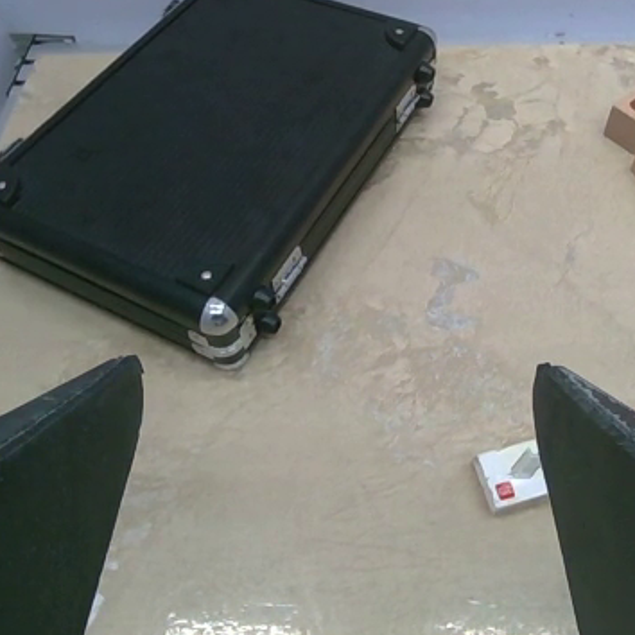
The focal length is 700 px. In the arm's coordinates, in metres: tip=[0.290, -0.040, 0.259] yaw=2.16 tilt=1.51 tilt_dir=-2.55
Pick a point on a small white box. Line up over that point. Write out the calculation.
Small white box: pixel (510, 472)
Spot straight below the gripper: (371, 624)
Error right in the image ≈ 0.074 m
Error up in the image ≈ 0.070 m
Image right, in the arm's axes = (cos(yaw), sin(yaw)) = (cos(2.16), sin(2.16)) = (-0.556, 0.831)
Image up, in the arm's axes = (-sin(yaw), cos(yaw)) = (-0.831, -0.556)
Move = error right × image right + error up × image up = 0.074 × (-0.556, 0.831) + 0.070 × (-0.831, -0.556) = (-0.099, 0.023) m
Target = tip + move = (0.290, -0.040) + (-0.099, 0.023) = (0.191, -0.017) m
Distance to move = √((-0.099)² + 0.023²) = 0.102 m
Lined up before the move (within 0.02 m)? 0.102 ≥ 0.02, so no
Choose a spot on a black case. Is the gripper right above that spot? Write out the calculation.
Black case: pixel (174, 198)
Spot straight below the gripper: (371, 624)
Error right in the image ≈ -0.118 m
Error up in the image ≈ 0.225 m
Image right, in the arm's axes = (cos(yaw), sin(yaw)) = (cos(2.16), sin(2.16)) = (-0.556, 0.831)
Image up, in the arm's axes = (-sin(yaw), cos(yaw)) = (-0.831, -0.556)
Move = error right × image right + error up × image up = -0.118 × (-0.556, 0.831) + 0.225 × (-0.831, -0.556) = (-0.121, -0.223) m
Target = tip + move = (0.290, -0.040) + (-0.121, -0.223) = (0.169, -0.263) m
Distance to move = √((-0.121)² + (-0.223)²) = 0.254 m
Lined up (within 0.02 m)? 0.254 ≥ 0.02, so no
